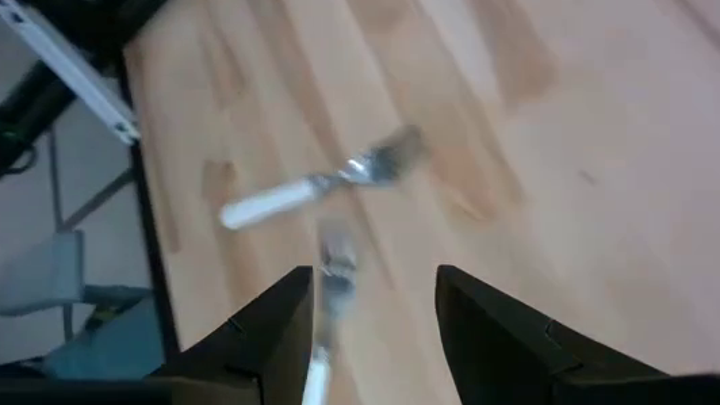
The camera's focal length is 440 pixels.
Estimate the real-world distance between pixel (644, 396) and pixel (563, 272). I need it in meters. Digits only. 0.178
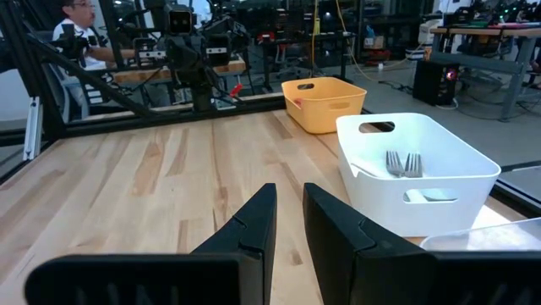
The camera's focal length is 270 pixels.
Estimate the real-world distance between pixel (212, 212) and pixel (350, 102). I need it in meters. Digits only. 0.373
